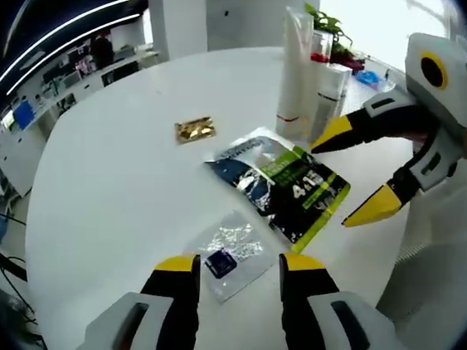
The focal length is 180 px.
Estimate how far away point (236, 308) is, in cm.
11.4
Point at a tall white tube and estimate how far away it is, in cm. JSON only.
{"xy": [294, 67], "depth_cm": 16.9}
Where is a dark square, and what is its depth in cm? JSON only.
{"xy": [225, 255], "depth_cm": 14.5}
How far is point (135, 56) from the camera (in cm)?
182.6
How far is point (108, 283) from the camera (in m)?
0.12
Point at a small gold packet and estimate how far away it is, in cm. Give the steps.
Location: (194, 129)
Edges: (175, 134), (213, 126)
Apparent span = sqrt((213 - 175)^2 + (134 - 126)^2) = 39 px
Actual span: about 6.2 cm
Distance = focal length * actual span / apparent span = 180 * 6.2 / 39 = 28.6 cm
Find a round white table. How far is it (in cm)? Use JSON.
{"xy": [118, 167], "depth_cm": 22.4}
